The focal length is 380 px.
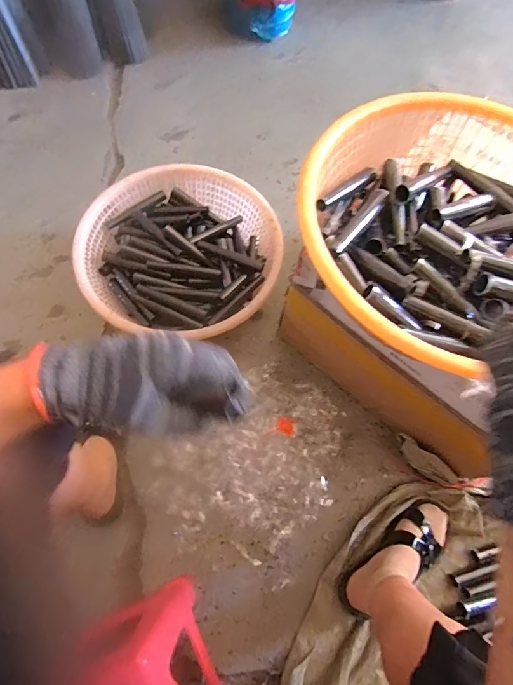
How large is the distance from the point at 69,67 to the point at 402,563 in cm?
142.5

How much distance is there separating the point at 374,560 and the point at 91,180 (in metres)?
1.018

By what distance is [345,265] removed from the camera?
455mm

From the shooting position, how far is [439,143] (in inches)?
22.64

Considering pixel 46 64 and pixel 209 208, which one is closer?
pixel 209 208

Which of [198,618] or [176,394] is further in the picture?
[198,618]

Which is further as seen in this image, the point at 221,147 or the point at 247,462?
the point at 221,147

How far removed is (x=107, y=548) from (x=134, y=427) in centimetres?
53.9

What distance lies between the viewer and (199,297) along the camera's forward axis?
2.559ft

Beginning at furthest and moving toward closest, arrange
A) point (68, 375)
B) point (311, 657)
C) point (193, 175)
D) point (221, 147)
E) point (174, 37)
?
point (174, 37), point (221, 147), point (193, 175), point (311, 657), point (68, 375)

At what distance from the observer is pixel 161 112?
1040 millimetres

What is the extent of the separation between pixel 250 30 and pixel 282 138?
15.86 inches

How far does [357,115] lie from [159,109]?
2.481 feet

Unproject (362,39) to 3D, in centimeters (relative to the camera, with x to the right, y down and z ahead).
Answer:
(33.3, -95.0, 119.8)

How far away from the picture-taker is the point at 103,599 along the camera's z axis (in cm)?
63.8

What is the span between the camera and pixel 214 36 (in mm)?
1189

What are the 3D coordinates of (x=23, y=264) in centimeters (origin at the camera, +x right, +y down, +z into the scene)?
(-52.0, -17.5, 85.5)

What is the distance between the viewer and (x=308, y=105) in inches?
42.19

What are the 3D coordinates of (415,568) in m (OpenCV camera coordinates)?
(0.254, 0.360, 0.610)

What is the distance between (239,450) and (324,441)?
17.4cm

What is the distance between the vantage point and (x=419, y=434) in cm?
70.1

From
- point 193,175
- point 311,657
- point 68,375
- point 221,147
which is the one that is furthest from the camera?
point 221,147

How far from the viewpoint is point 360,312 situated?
396 millimetres
